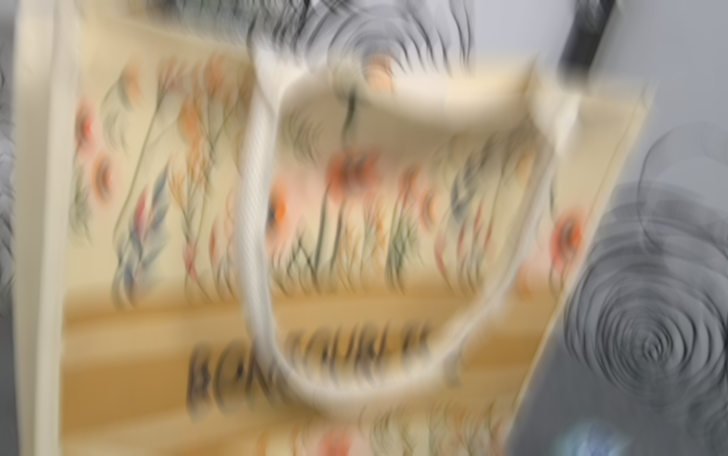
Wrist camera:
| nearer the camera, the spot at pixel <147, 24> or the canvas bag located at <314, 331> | The spot at pixel <147, 24>. |
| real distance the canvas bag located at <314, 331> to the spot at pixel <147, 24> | 19.5 centimeters. |
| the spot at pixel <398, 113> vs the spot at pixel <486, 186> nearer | The spot at pixel <398, 113>. |
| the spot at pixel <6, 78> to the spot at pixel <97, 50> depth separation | 27.8 centimeters. |
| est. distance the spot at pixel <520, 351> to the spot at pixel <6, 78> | 50.4 centimeters. |
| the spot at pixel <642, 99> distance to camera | 40.0 centimeters. |
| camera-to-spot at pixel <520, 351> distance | 44.5 centimeters. |
